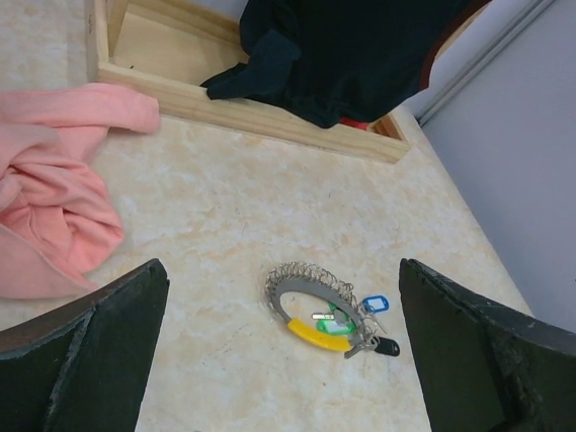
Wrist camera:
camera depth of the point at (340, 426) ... 41.2 centimetres
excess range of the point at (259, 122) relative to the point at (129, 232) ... 18.4 centimetres
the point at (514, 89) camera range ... 89.3 centimetres
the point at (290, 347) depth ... 43.4 centimetres
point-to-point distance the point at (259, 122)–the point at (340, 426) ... 41.6 centimetres
